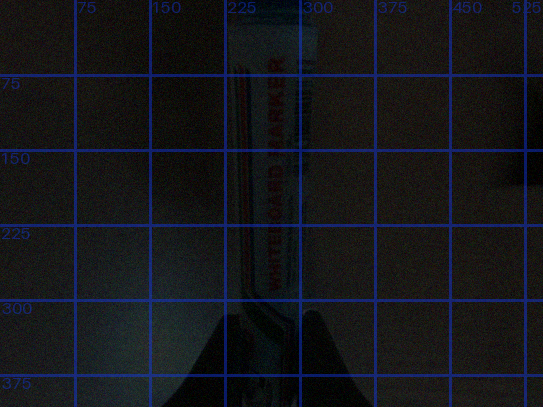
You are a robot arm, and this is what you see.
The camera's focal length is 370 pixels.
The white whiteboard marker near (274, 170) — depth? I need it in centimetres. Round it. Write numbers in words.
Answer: seven centimetres
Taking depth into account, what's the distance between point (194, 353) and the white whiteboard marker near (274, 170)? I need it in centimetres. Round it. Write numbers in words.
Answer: eighteen centimetres
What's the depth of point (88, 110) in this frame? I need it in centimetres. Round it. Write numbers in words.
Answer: nineteen centimetres
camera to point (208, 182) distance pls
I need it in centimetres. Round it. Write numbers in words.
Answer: twenty-one centimetres
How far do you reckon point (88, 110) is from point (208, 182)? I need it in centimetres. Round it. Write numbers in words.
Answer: seven centimetres
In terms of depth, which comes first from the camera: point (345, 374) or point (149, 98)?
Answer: point (345, 374)
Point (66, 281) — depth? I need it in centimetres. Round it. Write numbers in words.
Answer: twenty centimetres
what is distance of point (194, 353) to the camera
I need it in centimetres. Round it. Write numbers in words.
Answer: twenty-one centimetres
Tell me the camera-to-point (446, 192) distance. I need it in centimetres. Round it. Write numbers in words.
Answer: twenty-four centimetres
